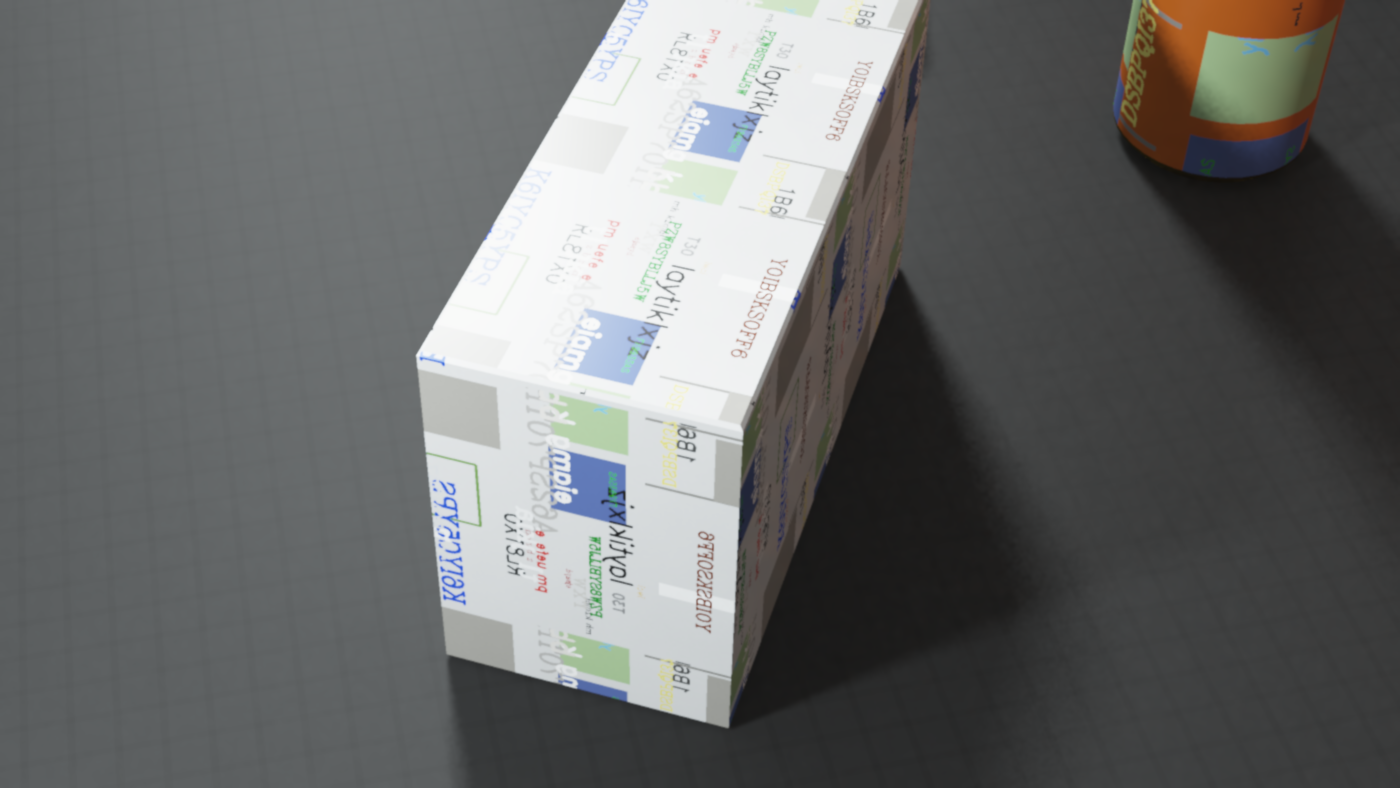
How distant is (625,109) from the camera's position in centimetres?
45.0

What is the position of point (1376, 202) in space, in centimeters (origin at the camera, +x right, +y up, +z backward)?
(18.1, 5.1, -57.5)

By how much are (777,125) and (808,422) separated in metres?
0.063

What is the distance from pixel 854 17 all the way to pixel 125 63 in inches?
9.35

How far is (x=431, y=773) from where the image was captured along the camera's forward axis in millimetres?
438

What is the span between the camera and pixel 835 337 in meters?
0.469

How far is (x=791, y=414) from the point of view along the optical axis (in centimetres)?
43.4

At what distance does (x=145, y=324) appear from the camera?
1.743ft

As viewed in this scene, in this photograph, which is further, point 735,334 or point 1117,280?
point 1117,280

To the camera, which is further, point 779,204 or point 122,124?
point 122,124

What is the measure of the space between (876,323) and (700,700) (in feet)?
0.418

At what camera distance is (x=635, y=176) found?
1.425 feet

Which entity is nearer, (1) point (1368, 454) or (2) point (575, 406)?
(2) point (575, 406)

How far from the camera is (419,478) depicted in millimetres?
496

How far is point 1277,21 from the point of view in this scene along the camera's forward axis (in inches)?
21.19

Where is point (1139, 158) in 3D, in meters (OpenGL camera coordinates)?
(0.120, 0.064, -0.586)

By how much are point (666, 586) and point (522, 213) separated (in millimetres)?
79
